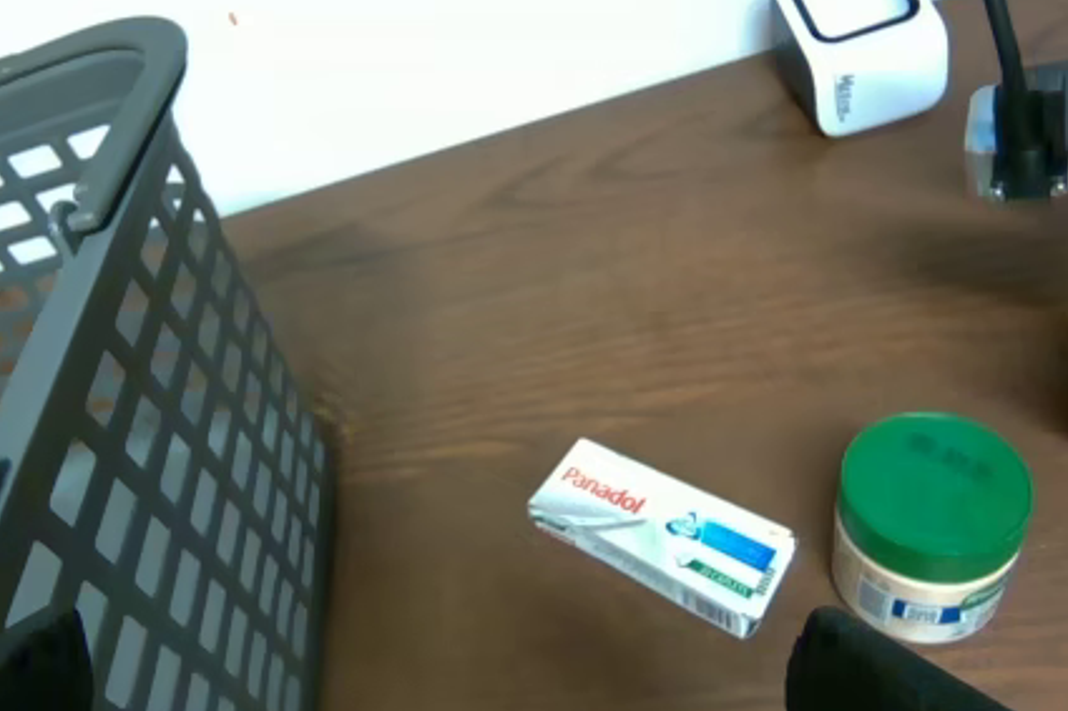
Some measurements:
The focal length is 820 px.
| the white Panadol box near (662, 528) camera depth | 15.4 inches. |
| the green-lidded jar near (933, 496) depth | 12.1 inches. |
| estimated width of the white Panadol box near (662, 528) | 2.1 inches. |
| the white barcode scanner near (863, 36) range from camera | 21.2 inches. |
| the white Panadol box near (662, 528) span | 4.7 inches. |
